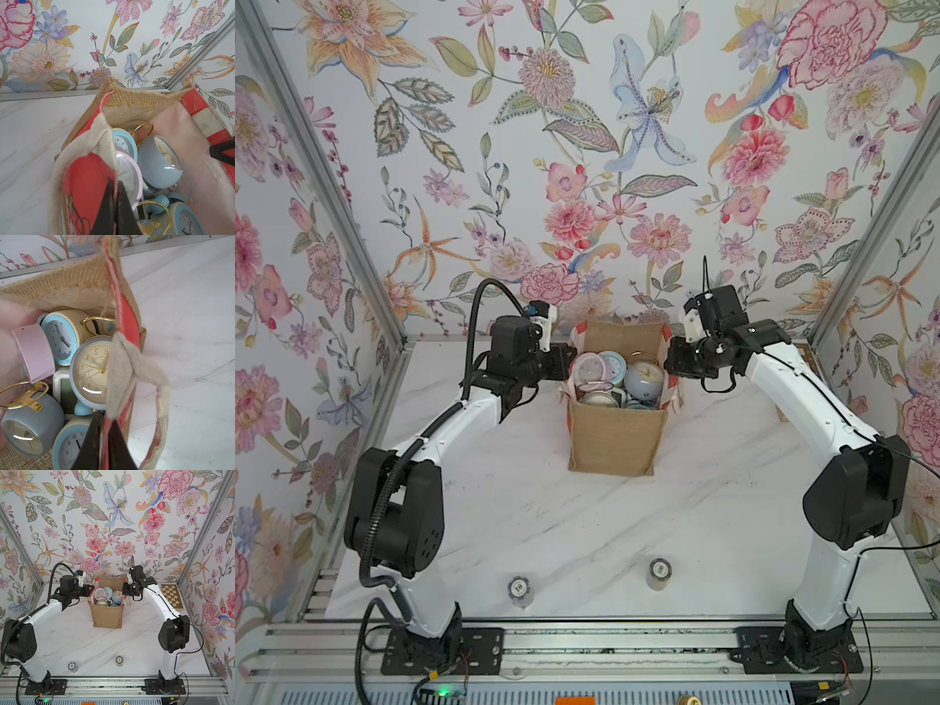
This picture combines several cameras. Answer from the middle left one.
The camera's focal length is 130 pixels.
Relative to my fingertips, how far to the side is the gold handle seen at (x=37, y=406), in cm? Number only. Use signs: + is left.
+9.7
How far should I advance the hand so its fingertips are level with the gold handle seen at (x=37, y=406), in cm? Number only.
7.2
